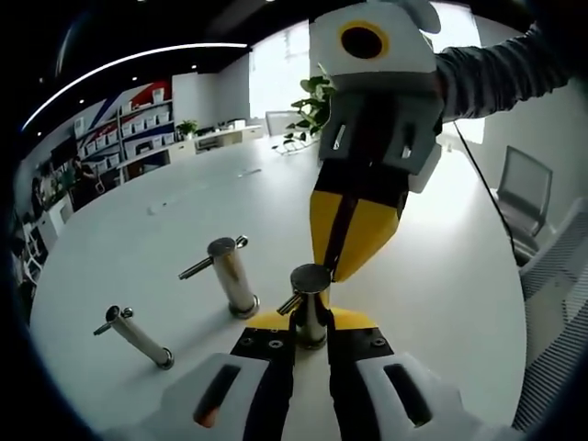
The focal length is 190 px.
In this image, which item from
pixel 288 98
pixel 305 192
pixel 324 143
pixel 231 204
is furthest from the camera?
pixel 288 98

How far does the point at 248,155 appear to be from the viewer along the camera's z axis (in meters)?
0.663

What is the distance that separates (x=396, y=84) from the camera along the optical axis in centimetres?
9.0

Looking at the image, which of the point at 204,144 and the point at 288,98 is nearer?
the point at 288,98

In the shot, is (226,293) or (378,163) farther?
(226,293)

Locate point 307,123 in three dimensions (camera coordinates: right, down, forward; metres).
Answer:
(0.000, -0.375, 0.654)

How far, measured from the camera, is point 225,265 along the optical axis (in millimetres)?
108

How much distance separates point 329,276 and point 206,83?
6122 mm

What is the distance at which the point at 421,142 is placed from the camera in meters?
0.088

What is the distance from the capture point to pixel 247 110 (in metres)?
3.838

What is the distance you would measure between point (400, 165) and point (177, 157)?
288.0cm

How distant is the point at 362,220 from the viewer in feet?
0.320

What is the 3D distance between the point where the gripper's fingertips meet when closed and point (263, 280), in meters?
0.071

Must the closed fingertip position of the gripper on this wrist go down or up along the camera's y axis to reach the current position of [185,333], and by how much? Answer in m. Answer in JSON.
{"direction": "down", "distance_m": 0.029}

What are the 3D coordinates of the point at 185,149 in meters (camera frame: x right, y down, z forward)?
(-1.698, -1.048, 2.166)

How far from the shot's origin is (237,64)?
11.122 ft

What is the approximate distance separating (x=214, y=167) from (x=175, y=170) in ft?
0.715

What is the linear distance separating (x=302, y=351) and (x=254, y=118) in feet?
15.172

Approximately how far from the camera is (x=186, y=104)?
3651 millimetres

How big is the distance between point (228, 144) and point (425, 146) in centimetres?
370.6

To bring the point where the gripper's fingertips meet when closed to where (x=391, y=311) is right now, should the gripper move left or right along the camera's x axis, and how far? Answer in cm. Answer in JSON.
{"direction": "right", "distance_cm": 6.5}

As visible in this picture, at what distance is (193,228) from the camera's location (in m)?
0.248

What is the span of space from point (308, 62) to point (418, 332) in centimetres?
366.5

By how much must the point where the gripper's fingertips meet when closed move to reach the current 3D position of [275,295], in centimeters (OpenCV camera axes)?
(-3.1, 0.1, 4.1)

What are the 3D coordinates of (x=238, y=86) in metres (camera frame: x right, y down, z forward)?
(-1.702, -3.407, 3.695)

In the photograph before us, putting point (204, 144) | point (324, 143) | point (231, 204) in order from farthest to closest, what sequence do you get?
1. point (204, 144)
2. point (231, 204)
3. point (324, 143)

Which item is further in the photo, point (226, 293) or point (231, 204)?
point (231, 204)
